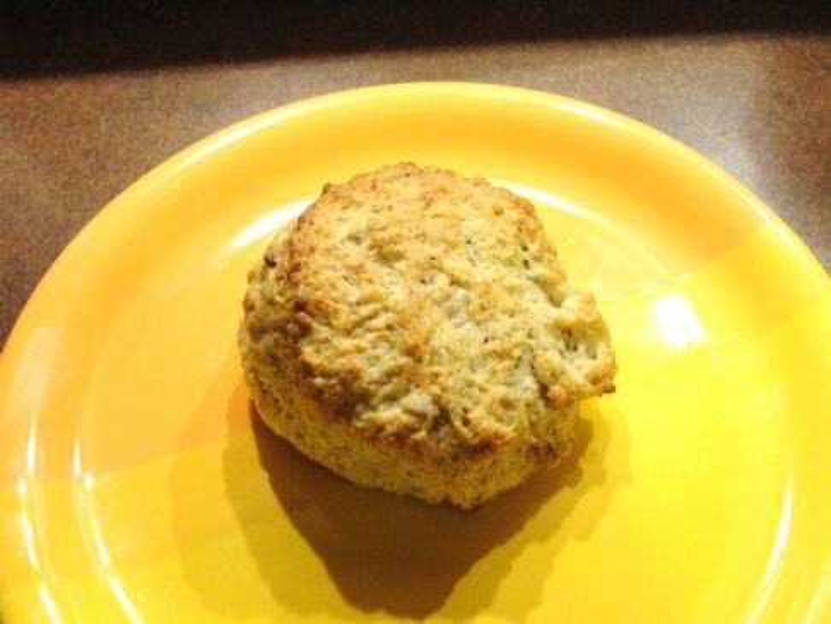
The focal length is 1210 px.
the golden brown crust, width
(Unit: cm)

My estimate is 7.3 centimeters.

